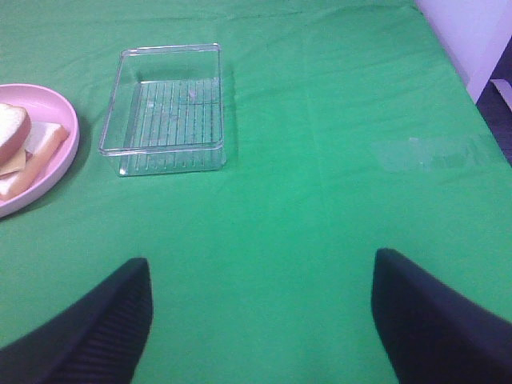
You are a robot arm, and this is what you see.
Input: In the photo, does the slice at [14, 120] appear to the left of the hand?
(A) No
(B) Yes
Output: B
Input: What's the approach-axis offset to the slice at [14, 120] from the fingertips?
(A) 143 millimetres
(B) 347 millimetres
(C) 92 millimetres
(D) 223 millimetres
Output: B
